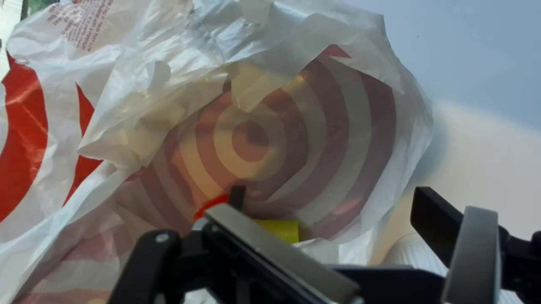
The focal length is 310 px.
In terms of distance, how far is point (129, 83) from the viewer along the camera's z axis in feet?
0.64

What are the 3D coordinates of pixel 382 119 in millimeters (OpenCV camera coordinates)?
(103, -32, 288)

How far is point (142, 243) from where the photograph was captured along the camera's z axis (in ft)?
0.32

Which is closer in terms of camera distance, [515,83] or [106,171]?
[106,171]

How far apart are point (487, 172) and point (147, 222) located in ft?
1.23

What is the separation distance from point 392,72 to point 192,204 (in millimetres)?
258

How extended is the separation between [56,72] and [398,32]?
28.7cm

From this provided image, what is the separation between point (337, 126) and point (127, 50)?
19.0 centimetres

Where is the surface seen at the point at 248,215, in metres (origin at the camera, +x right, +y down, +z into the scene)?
(-0.027, 0.070, 0.351)

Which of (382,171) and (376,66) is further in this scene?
(382,171)

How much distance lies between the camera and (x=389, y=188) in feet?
0.98

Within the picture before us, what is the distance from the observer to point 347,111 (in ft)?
0.97

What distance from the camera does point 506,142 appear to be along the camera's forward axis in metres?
0.27

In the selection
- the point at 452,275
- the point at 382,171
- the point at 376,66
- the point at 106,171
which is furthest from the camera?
the point at 382,171

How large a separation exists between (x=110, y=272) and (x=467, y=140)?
313 mm

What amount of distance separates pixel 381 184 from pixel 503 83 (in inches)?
5.17

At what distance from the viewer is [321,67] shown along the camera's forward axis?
0.958 feet

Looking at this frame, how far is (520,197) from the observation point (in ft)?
0.91

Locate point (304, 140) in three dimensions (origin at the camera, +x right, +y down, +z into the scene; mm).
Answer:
(33, -13, 312)

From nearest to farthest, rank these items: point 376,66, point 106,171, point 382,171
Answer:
1. point 106,171
2. point 376,66
3. point 382,171

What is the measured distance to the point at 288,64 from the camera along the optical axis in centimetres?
21.8

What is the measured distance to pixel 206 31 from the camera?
19.0 centimetres
